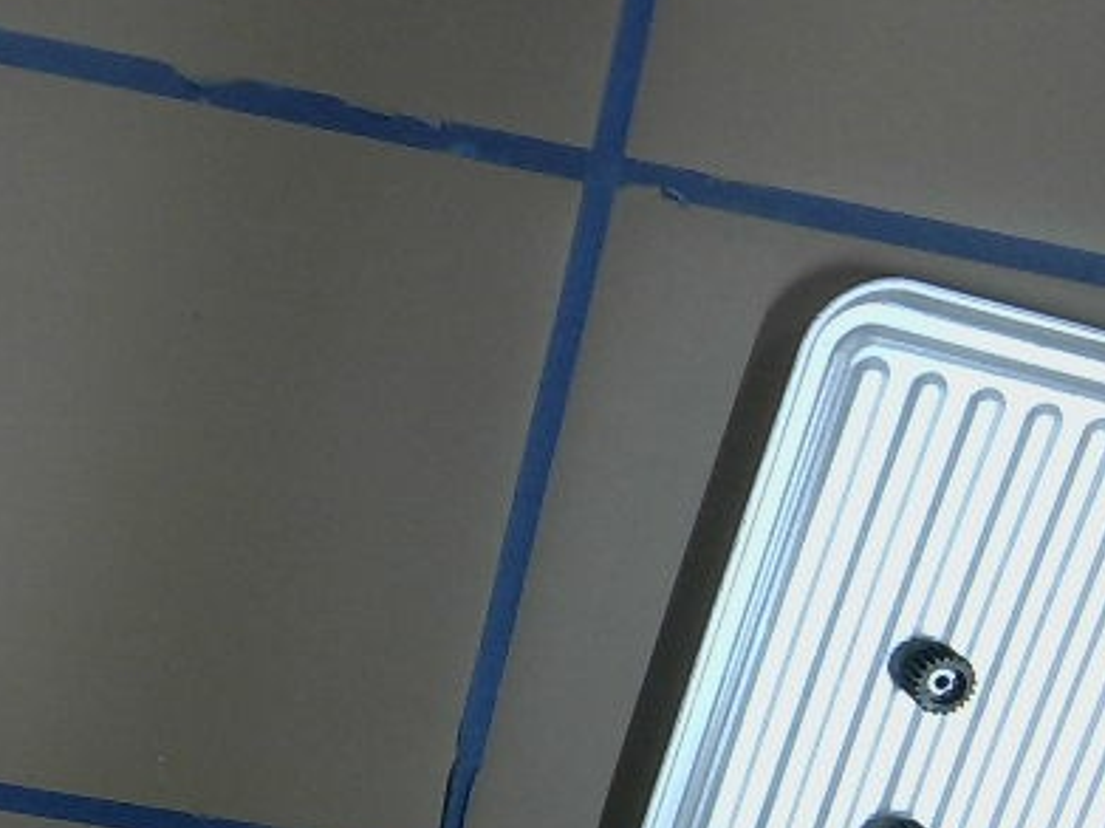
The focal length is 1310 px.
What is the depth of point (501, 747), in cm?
44.6
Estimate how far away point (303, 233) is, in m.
0.41
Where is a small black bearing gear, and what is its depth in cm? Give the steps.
Position in the image: (934, 673)
Opposite edges: (902, 643), (962, 703)
Size in the image = √((962 − 902)² + (703 − 643)²) = 85 px
Actual size ≈ 2.8 cm
Distance = focal length × actual size ÷ size in the image = 1310 × 2.8 ÷ 85 = 43.2 cm
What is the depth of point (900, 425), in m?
0.42
